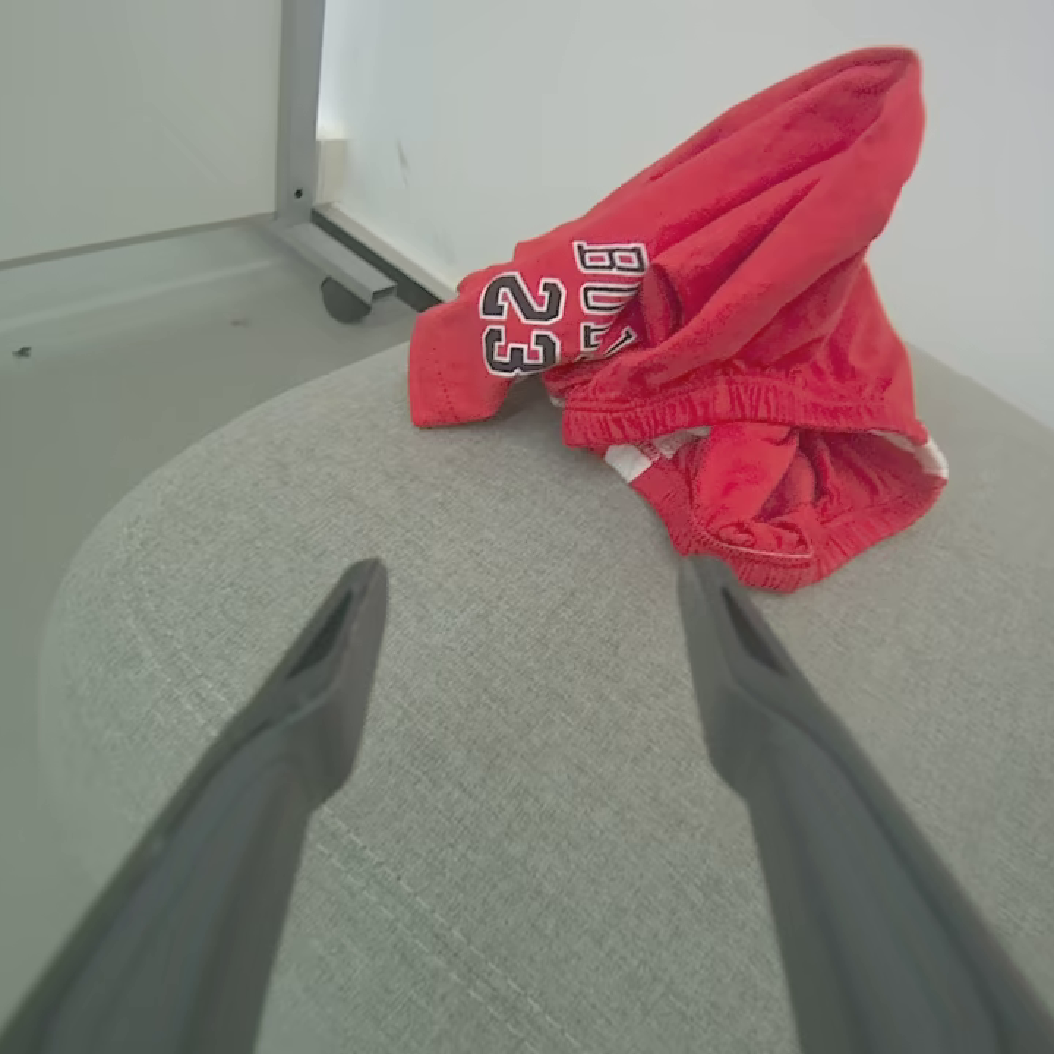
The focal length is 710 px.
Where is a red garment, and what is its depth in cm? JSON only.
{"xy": [693, 316], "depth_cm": 24.4}
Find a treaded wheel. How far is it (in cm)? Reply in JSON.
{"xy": [347, 309], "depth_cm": 98.4}
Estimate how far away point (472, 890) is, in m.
0.196
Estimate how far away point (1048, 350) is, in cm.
57.9
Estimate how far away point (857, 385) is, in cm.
31.1
